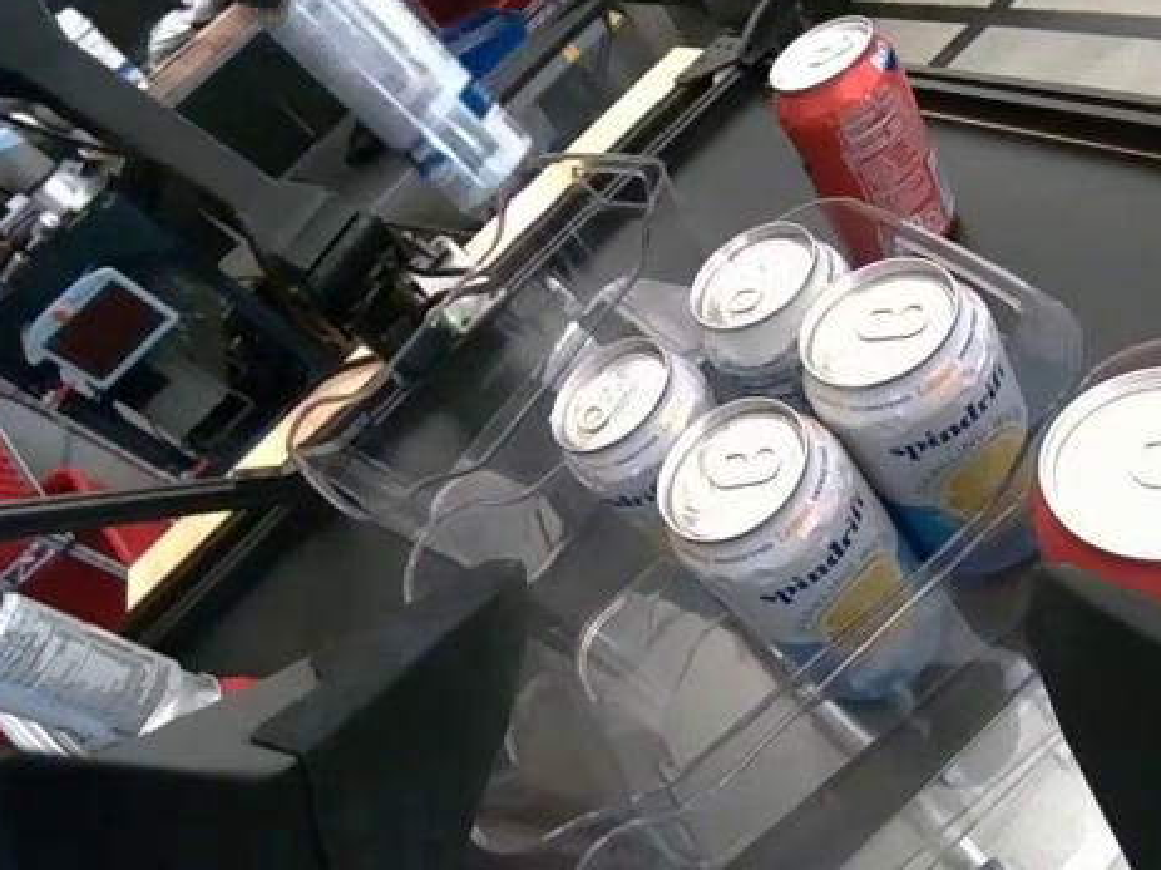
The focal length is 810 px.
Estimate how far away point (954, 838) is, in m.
0.281
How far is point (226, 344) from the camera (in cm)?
267.3
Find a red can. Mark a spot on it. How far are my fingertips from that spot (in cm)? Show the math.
Where the fingertips would meet: at (781, 581), depth ≈ 10.9 cm
Red can: at (853, 124), depth ≈ 39.3 cm
Ahead = object depth - fingertip depth = 39.3 - 10.9 = 28.4 cm
Right of the fingertips ≈ 6.3 cm
Down from the fingertips ≈ -17.4 cm
Distance = sqrt(ahead^2 + right^2 + down^2) = sqrt(28.4^2 + 6.3^2 + (-17.4)^2) = 33.9 cm
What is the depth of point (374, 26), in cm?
40.3
